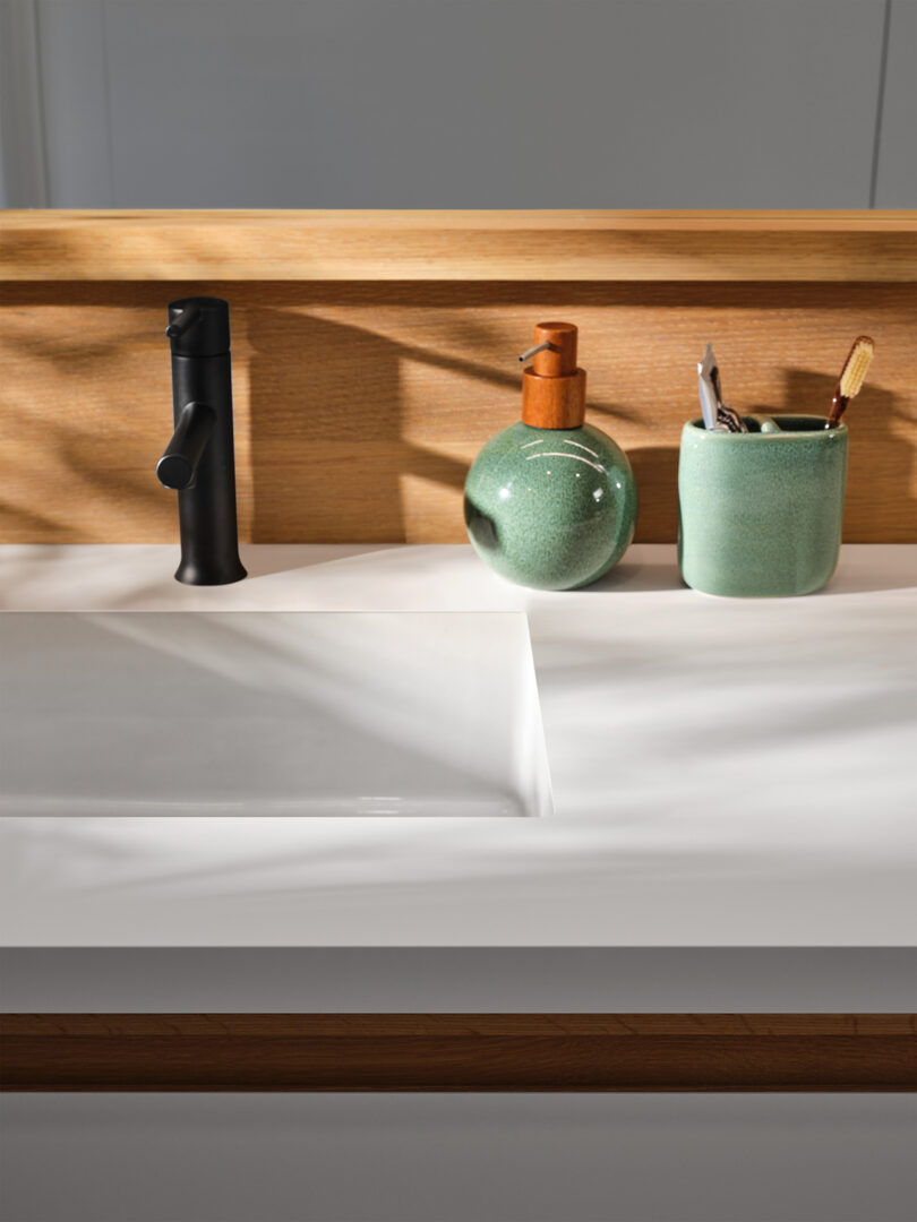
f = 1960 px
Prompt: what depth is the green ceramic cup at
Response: about 118 cm

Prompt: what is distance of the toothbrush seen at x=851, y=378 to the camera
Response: about 121 cm

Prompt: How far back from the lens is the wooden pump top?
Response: about 120 cm

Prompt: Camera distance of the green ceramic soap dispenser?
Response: about 119 cm

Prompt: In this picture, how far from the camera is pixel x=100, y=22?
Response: about 131 cm

